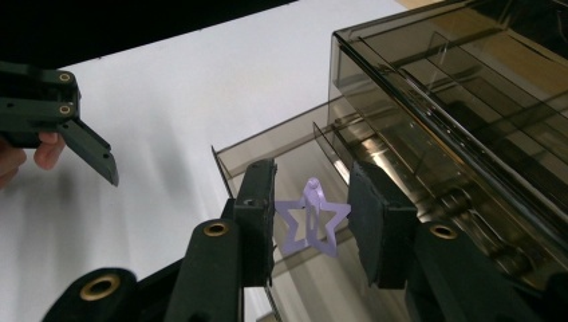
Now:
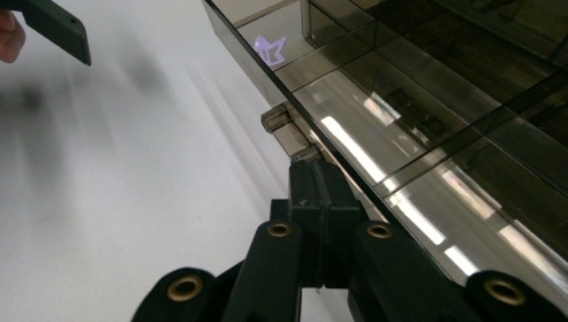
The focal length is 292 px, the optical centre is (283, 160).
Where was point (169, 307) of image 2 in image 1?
on the gripper
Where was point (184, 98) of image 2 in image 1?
[205, 205]
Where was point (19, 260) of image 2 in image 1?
out of view
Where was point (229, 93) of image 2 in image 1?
hidden
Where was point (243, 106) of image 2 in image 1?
hidden
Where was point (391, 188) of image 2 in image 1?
out of view
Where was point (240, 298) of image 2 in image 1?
on the gripper
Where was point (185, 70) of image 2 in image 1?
[210, 171]
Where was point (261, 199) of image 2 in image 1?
out of view
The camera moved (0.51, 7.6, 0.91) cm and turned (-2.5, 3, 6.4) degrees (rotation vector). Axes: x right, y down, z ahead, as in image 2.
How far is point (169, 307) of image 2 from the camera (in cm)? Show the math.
Same point in image 1: it moves with the camera, so can't triangulate
Estimated depth ≈ 4.9 cm
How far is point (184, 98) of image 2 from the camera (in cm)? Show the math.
Same point in image 1: (205, 205)
Lens distortion: small
With the camera's turn undone = (205, 205) rotated by (2.5, -3, -6.4) degrees = (194, 202)
Shift in y = 202 - 98 = 104 px
Pixels from centre = 202 - 160 = 42 px
Depth = (focal length × move down - pixels from centre × move ahead) / shift = (292 × 7.6 - 42 × 0.91) / 104 = (2219.2 - 38.22) / 104 = 2180.98 / 104 = 21.0 cm
